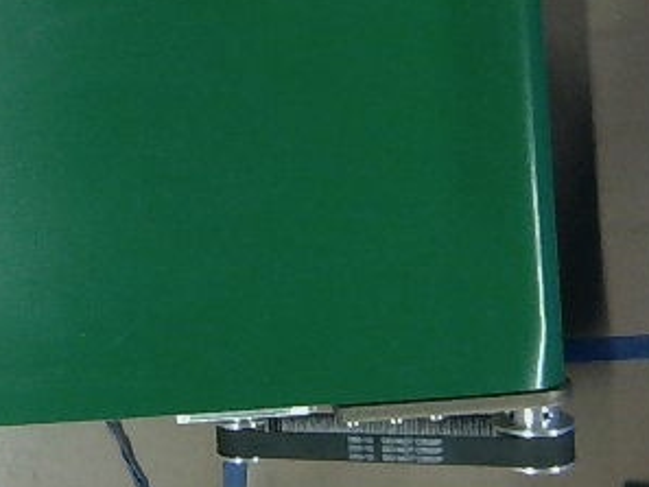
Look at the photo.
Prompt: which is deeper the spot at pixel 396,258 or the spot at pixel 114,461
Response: spot at pixel 114,461

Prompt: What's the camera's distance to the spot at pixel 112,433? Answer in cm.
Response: 41.6

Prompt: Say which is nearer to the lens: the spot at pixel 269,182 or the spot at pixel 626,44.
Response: spot at pixel 269,182

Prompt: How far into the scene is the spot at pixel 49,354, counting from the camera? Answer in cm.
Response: 33.7

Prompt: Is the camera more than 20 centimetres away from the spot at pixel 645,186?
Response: Yes.

